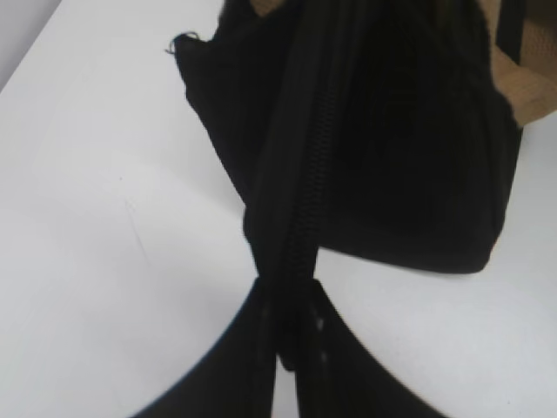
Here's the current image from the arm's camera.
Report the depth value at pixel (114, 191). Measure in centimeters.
about 37.6 cm
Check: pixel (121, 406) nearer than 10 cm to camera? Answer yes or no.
no
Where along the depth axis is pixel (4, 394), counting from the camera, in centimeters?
about 35.3 cm
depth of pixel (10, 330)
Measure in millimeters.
about 368 mm
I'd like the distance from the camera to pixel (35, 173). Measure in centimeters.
about 40.9 cm
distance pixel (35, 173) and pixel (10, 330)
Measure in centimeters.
about 14.2 cm
